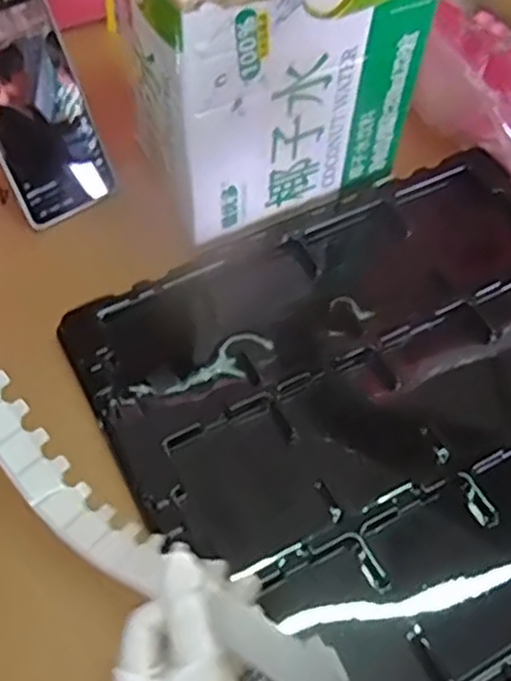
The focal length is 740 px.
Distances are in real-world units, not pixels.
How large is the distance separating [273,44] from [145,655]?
0.341m

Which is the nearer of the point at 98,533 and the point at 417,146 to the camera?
the point at 98,533

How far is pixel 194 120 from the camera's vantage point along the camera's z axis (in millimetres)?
455

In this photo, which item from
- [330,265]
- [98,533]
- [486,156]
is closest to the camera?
[98,533]

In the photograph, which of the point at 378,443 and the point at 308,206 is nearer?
the point at 308,206

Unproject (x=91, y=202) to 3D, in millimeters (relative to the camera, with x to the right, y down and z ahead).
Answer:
(-130, -109, 584)

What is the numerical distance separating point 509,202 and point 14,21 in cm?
39.2

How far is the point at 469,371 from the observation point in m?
0.638

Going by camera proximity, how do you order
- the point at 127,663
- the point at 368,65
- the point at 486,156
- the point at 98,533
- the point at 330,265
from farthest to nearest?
the point at 330,265 > the point at 486,156 > the point at 368,65 > the point at 98,533 > the point at 127,663

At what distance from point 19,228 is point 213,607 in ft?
1.120

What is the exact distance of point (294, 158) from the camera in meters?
0.531

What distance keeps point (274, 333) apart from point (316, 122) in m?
0.254

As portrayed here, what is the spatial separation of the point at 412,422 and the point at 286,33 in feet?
1.222

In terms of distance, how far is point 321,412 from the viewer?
0.713 m

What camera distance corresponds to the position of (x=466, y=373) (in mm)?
639

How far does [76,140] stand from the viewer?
55.9cm

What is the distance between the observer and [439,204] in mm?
637

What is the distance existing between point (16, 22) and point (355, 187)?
28.1 cm

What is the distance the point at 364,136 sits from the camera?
1.797 ft

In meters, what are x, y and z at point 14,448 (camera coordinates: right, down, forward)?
(-0.136, 0.061, 0.421)

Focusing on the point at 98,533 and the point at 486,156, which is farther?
the point at 486,156

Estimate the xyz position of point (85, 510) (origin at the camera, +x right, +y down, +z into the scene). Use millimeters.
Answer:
(-96, 97, 424)

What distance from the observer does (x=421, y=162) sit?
0.656m
